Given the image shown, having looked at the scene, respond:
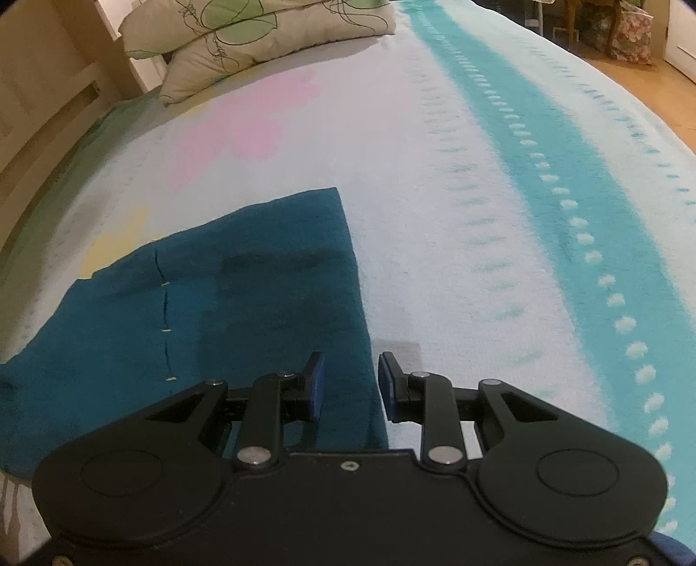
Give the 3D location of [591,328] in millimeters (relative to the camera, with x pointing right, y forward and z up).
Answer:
(130, 141, -19)

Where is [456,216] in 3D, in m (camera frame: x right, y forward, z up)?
(0.071, 0.214, 0.055)

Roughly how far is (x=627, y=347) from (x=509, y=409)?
12.3cm

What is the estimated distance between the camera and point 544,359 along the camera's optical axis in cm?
14.3

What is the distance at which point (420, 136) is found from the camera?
0.874 feet

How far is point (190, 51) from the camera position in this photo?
1.548 ft

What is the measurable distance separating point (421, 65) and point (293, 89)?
0.18 meters

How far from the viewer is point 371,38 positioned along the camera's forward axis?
48.2 centimetres

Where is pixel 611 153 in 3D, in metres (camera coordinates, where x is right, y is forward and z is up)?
(0.227, 0.197, 0.124)

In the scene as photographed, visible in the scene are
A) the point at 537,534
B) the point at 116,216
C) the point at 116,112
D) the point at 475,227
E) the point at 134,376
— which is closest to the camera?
the point at 537,534

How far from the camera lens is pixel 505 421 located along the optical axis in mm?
65

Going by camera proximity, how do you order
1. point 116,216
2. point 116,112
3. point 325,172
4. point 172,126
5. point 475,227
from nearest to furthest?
point 475,227 → point 325,172 → point 116,216 → point 172,126 → point 116,112

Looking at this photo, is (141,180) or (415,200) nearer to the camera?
(415,200)

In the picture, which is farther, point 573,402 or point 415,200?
point 415,200

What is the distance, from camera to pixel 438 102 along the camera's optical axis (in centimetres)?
29.0

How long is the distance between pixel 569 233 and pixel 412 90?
0.25 m

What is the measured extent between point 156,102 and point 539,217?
950mm

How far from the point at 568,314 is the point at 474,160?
0.491 ft

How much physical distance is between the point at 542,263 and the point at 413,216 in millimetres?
96

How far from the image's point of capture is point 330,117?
0.32m

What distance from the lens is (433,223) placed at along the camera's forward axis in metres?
0.22

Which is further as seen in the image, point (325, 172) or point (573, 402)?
point (325, 172)

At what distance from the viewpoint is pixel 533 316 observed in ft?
0.52
